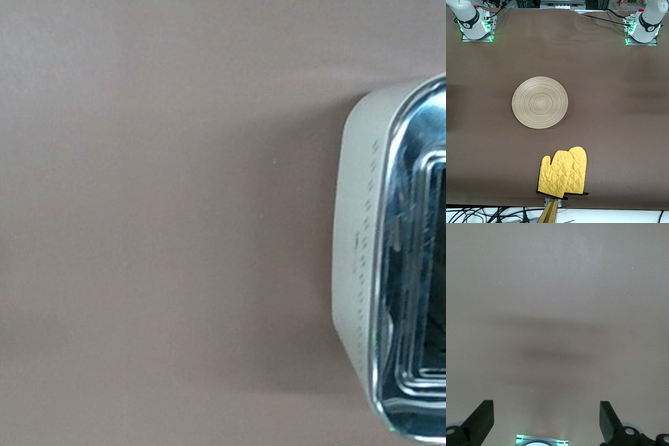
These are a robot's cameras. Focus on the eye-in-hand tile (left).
Q1. In terms of distance to the camera, which is greater: the toaster located at (406, 271) or the spot at (248, 32)?
A1. The spot at (248, 32), it's more distant.

Q2. Camera-to-spot at (131, 74) range?
A2. Roughly 51.2 centimeters from the viewpoint.

Q3. So is the spot at (126, 234) further from the camera than 30 centimeters, would you say?
A3. Yes.

Q4. Along the viewing direction, how far away is the spot at (62, 260)?
A4. The spot at (62, 260) sits about 54.6 centimeters away.

Q5. Find the real distance, not the image one, between the toaster located at (406, 271) and the spot at (154, 270).
A5. Approximately 26.4 centimeters.

Q6. the depth at the spot at (103, 342)?
A6. Its depth is about 56.0 centimeters.

Q7. Which of these two is further from the camera: the spot at (154, 270), the spot at (416, 220)?
A7. The spot at (154, 270) is more distant.

